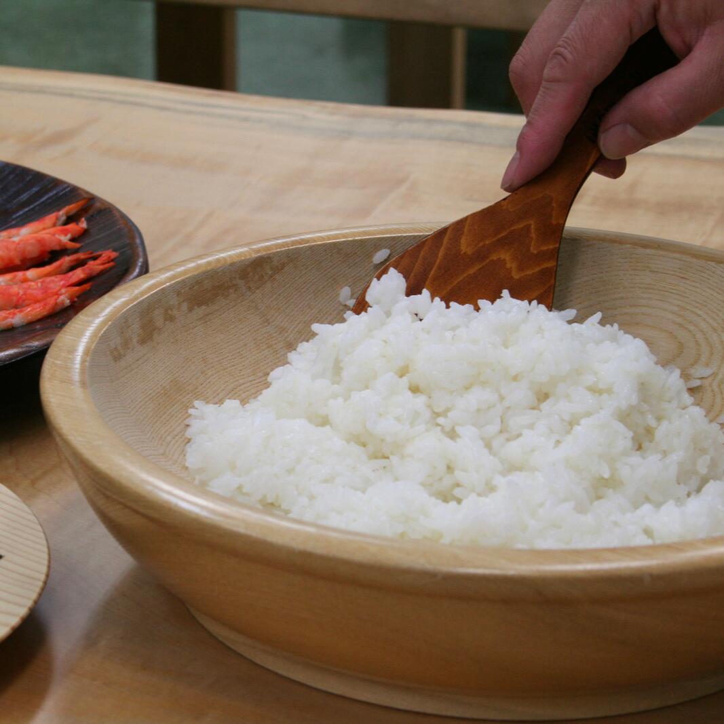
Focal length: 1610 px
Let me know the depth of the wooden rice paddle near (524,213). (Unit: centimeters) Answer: About 65.4cm
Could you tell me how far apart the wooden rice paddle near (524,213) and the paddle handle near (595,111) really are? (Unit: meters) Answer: About 0.051m
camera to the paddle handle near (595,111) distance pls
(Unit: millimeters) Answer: About 656mm
